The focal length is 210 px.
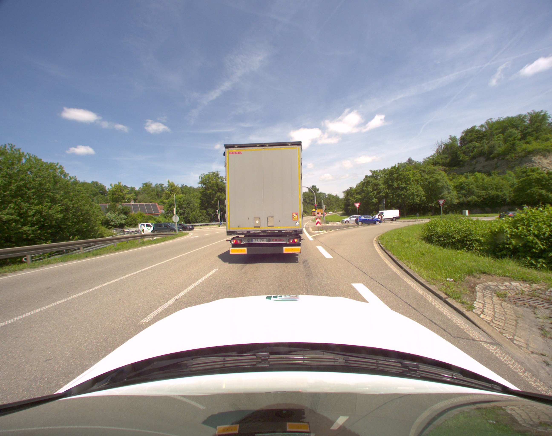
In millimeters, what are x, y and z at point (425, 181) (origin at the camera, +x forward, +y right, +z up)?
(47265, 33235, 7902)

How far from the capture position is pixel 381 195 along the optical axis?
48.8m

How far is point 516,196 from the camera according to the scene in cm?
4445

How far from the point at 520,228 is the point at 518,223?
13.7 inches

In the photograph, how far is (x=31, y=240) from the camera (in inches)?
578

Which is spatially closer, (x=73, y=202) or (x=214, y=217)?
(x=73, y=202)

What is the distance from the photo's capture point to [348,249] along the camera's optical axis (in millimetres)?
9285

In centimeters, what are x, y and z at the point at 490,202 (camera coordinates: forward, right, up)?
(5290, 5404, 352)

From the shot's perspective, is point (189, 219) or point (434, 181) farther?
point (189, 219)

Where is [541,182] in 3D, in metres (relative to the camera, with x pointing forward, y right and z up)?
(40.92, 51.83, 6.65)

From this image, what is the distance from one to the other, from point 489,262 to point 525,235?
1.10 meters

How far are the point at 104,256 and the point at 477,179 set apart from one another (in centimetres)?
8029

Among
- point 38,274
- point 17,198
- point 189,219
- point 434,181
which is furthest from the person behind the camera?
point 189,219

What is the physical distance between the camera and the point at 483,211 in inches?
2131

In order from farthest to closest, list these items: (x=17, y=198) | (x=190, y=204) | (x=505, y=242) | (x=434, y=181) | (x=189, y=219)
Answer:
(x=190, y=204), (x=189, y=219), (x=434, y=181), (x=17, y=198), (x=505, y=242)

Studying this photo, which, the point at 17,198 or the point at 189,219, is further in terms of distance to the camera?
the point at 189,219

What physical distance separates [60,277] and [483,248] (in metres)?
12.5

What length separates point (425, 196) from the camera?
50.3m

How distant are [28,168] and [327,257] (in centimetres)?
2014

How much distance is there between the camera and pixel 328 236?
1591 cm

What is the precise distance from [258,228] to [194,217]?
5182 centimetres

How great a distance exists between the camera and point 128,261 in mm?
7870

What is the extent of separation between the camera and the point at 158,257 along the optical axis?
8613 mm
